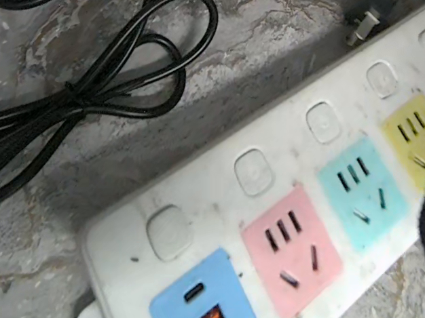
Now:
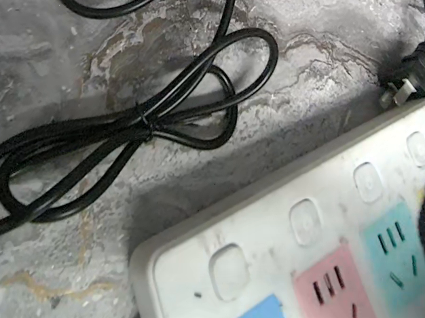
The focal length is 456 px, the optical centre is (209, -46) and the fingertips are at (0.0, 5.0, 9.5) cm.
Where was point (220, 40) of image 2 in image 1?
[147, 7]
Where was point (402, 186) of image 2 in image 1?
[363, 121]
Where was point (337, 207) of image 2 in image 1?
[289, 152]
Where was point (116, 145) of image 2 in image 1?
[48, 127]
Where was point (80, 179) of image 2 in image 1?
[12, 166]
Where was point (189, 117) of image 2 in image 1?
[131, 89]
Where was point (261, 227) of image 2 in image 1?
[201, 184]
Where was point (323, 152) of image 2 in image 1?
[274, 100]
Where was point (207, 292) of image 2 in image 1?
[145, 255]
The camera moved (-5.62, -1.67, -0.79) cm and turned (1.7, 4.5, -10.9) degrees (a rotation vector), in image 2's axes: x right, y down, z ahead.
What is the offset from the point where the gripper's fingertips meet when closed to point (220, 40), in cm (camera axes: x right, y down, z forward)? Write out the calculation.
Same point in image 1: (147, 7)
Lens distortion: small
Without the rotation = (147, 7) rotated by (-1.7, -4.5, 10.9) degrees = (100, 5)
Shift in x = 100 - 220 = -120 px
Pixels from centre = 100 - 209 = -109 px
Depth = (focal length * move right - pixels from centre * move ahead) / shift = (456 * (-5.62) - (-109) * (-0.79)) / (-120) = (-2562.72 - 86.11) / (-120) = -2648.83 / (-120) = 22.1 cm
Right of the camera ≈ 0.5 cm
Down from the camera ≈ 3.9 cm
Offset = (right, down, depth) - fingertips = (0.5, 3.9, 22.1) - (0.0, 5.0, 9.5) = (0.5, -1.1, 12.6) cm
Between the fingers? no
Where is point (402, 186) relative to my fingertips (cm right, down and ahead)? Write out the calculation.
Same point in image 1: (363, 121)
Lens distortion: small
Without the rotation = (363, 121) rotated by (-1.7, -4.5, 10.9) degrees = (291, 156)
Shift in x = 291 - 402 = -111 px
Pixels from centre = 291 - 209 = 82 px
Depth = (focal length * move right - pixels from centre * move ahead) / shift = (456 * (-5.62) - 82 * (-0.79)) / (-111) = (-2562.72 - (-64.78)) / (-111) = -2497.94 / (-111) = 22.5 cm
Right of the camera ≈ 9.5 cm
Down from the camera ≈ 10.8 cm
Offset = (right, down, depth) - fingertips = (9.5, 10.8, 22.5) - (0.0, 5.0, 9.5) = (9.5, 5.8, 13.0) cm
Between the fingers? no
